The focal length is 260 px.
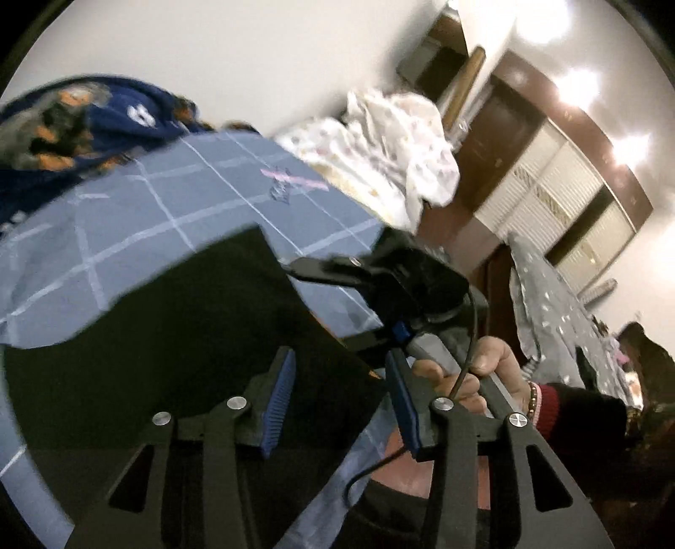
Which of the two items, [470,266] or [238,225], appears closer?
[238,225]

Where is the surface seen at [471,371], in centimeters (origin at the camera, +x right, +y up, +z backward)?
(10.1, -6.5, -17.0)

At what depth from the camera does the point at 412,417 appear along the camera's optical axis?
2.91 inches

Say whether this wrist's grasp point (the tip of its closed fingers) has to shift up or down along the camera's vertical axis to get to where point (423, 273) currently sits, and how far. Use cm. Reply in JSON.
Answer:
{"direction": "up", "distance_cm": 4.2}

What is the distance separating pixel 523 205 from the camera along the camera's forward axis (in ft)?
9.529

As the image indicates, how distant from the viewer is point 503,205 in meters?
3.154

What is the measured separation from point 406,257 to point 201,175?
36.7 cm

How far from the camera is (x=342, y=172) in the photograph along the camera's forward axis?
72.6 cm

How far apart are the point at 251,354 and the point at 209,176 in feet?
1.055

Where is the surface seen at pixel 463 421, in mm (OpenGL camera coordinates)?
(39, -42, -66)

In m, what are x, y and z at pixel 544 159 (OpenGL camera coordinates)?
(2.876, 1.765, -2.431)

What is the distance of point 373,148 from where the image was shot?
33.22 inches

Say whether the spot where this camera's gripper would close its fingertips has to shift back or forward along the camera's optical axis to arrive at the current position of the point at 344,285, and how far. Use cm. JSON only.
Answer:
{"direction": "forward", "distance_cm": 2.1}

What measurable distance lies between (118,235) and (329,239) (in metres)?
0.296

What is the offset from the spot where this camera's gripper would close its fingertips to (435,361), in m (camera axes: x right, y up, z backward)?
(0.071, -0.020, -0.044)

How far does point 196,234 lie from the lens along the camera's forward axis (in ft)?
0.899

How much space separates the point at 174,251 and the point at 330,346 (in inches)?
7.84

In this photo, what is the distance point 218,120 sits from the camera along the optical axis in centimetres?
53.7

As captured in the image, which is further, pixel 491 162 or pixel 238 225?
pixel 491 162

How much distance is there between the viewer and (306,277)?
0.471 feet

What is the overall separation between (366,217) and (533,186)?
12.239 feet

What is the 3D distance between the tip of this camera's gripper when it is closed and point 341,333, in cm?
15.5

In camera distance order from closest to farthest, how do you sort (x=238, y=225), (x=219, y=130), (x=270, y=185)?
(x=238, y=225) → (x=270, y=185) → (x=219, y=130)

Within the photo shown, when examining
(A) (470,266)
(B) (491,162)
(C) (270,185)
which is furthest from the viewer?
(B) (491,162)

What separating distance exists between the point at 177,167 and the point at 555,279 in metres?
2.012

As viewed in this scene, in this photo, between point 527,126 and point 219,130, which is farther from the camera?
point 527,126

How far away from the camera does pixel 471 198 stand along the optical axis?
3.544m
